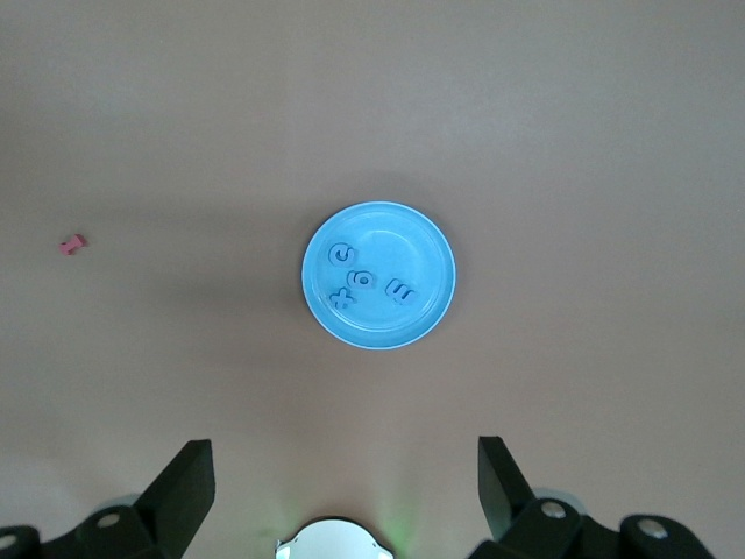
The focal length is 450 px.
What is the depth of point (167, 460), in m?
0.69
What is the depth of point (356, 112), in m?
0.55
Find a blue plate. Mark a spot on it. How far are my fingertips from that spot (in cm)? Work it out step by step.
Where the fingertips would meet: at (345, 445), depth ≈ 16.4 cm
Blue plate: at (378, 264), depth ≈ 59.9 cm
Forward = object depth - fingertip depth = 59.9 - 16.4 = 43.5 cm
Right of the fingertips ≈ 1.6 cm
Down from the fingertips ≈ -8.2 cm
Distance = √(forward² + right² + down²) = √(43.5² + 1.6² + (-8.2)²) = 44.3 cm
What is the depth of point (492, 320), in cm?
62.1
